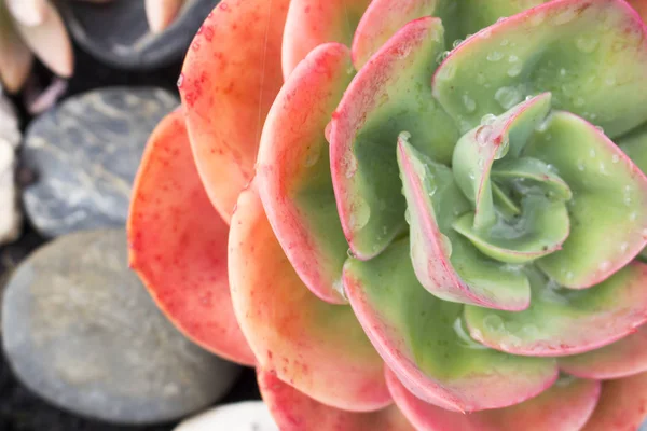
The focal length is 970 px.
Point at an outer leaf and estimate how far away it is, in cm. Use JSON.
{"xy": [306, 170], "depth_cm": 22.2}
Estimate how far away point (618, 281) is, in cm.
24.1
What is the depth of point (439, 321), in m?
0.245
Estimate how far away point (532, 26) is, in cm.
22.0
